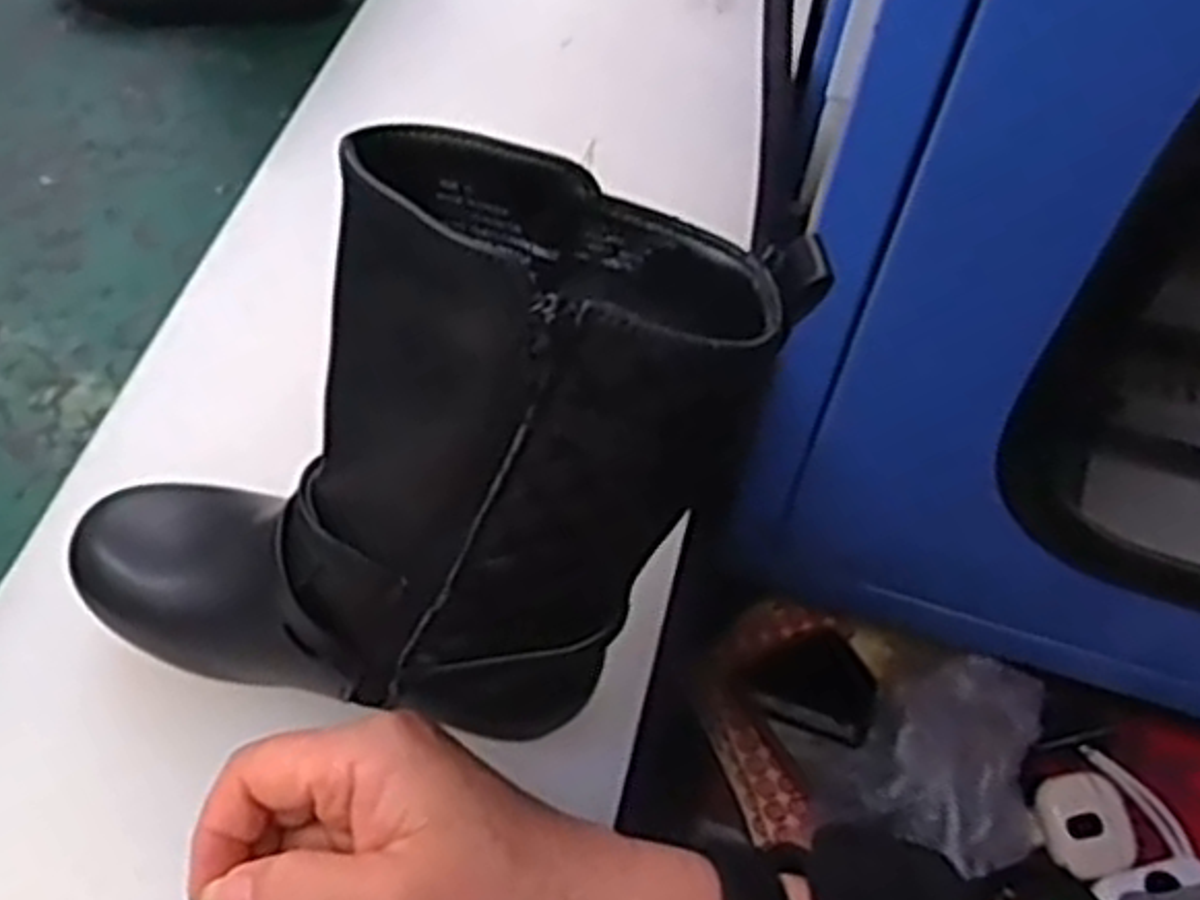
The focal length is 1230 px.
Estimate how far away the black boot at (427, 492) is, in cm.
35.9
